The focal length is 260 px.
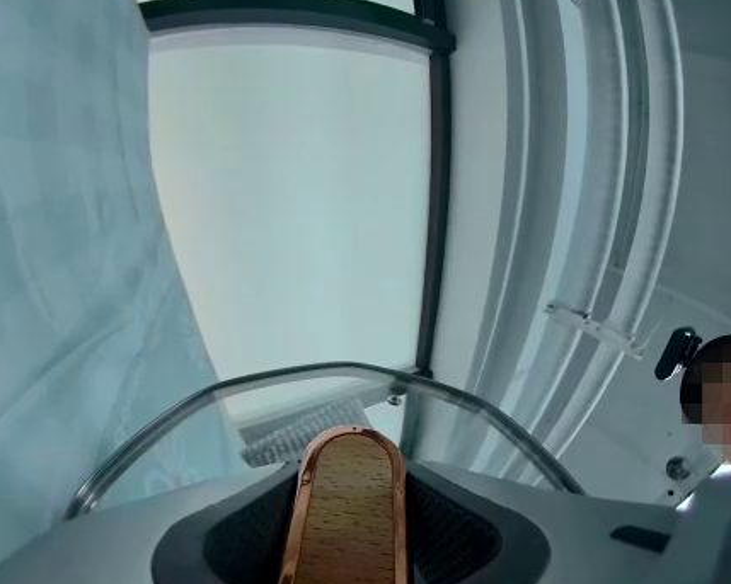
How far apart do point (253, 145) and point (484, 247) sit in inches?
36.86

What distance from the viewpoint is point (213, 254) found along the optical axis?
82.0 cm

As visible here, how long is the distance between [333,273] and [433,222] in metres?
0.530

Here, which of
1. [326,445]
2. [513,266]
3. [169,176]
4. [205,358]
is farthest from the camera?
[513,266]

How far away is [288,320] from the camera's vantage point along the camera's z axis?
1029 millimetres

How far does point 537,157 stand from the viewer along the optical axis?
93.0cm

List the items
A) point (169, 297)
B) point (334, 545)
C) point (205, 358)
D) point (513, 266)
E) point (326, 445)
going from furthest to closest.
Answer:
point (513, 266) → point (205, 358) → point (169, 297) → point (326, 445) → point (334, 545)

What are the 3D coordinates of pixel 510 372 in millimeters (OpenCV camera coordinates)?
(758, 395, 1204)

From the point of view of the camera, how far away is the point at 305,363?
1130mm

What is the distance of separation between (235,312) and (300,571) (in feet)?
3.230

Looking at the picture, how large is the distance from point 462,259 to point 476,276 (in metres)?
0.107

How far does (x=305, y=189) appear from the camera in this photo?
91.4 centimetres

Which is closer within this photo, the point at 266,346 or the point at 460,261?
the point at 266,346

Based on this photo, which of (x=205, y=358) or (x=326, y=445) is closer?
(x=326, y=445)

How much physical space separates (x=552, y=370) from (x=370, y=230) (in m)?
1.009

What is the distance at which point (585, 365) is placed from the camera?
86.6 cm

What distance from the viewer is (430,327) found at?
1360 mm

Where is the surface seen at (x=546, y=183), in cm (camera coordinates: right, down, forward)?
(73.7, -46.8, 93.5)

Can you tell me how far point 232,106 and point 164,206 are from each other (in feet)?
1.294

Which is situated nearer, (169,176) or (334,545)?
(334,545)

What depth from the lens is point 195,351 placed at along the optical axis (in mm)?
504

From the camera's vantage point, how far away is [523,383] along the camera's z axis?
1123 millimetres

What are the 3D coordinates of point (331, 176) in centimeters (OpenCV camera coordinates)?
(-12.3, -43.9, 94.5)
